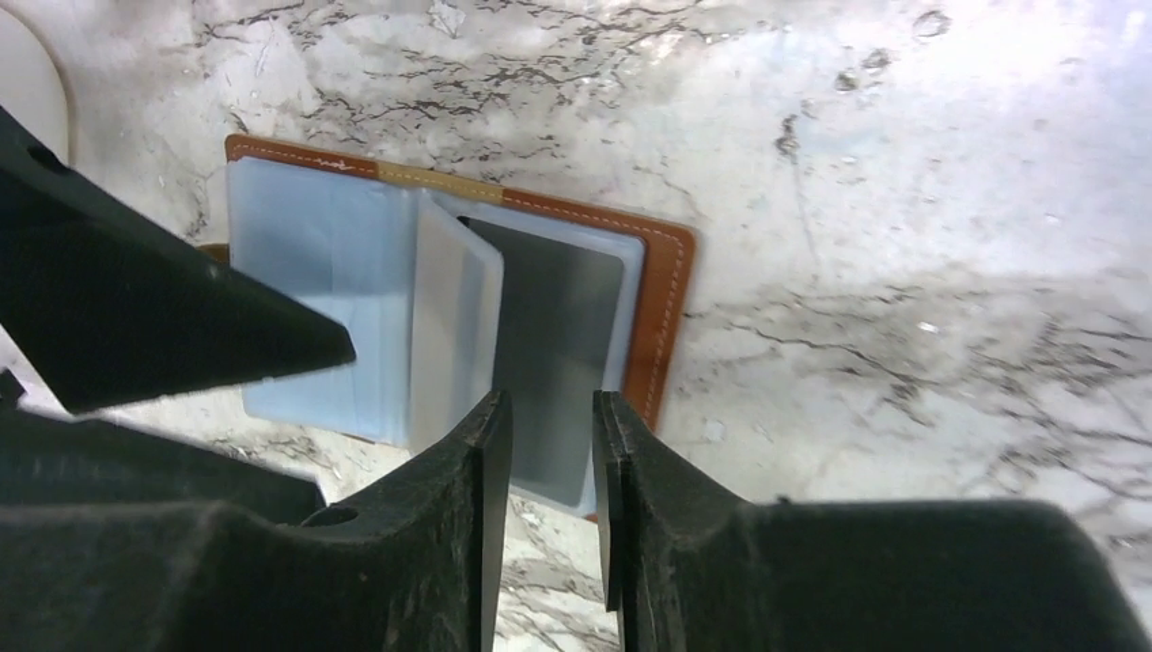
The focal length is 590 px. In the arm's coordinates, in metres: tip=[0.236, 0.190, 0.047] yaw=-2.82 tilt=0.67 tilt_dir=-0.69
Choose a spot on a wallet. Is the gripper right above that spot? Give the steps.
Wallet: at (493, 285)
Spot straight below the gripper: (593, 363)
Error right in the picture: about -0.028 m
Error up in the picture: about 0.022 m
Picture right, in the arm's axes = (cos(yaw), sin(yaw)) = (cos(-2.82), sin(-2.82)) = (-0.949, -0.316)
Picture up, in the arm's axes = (-sin(yaw), cos(yaw)) = (0.316, -0.949)
Move = error right * picture right + error up * picture up = -0.028 * (-0.949, -0.316) + 0.022 * (0.316, -0.949) = (0.034, -0.012) m
Goal = tip + move = (0.236, 0.190) + (0.034, -0.012) = (0.270, 0.178) m
Length of the move = sqrt(0.034^2 + (-0.012)^2) = 0.036 m
Lined up (within 0.02 m)? 0.036 >= 0.02, so no
